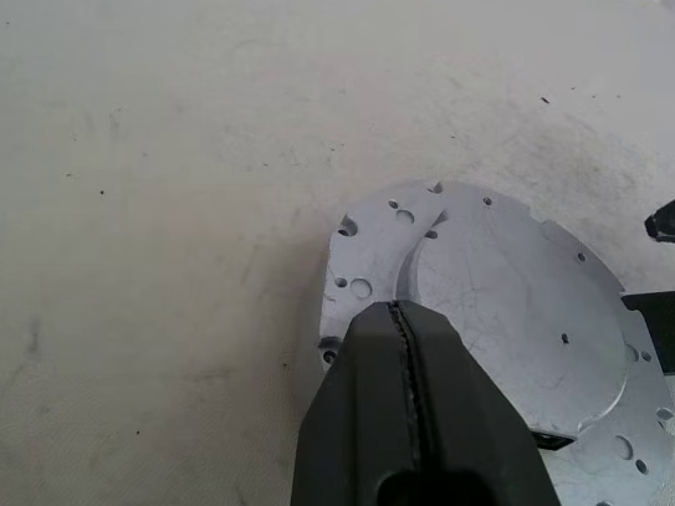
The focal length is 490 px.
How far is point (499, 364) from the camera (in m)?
0.114
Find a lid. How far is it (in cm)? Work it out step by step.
Pixel: (505, 335)
Edge pixels: (338, 226), (673, 452)
Span in the image = sqrt((673 - 338)^2 + (452 - 226)^2) = 404 px
Real span ≈ 10.5 cm
Distance from the camera = focal length * real span / span in the image = 490 * 10.5 / 404 = 12.7 cm
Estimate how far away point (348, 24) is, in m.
0.265
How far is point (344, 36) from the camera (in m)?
0.256
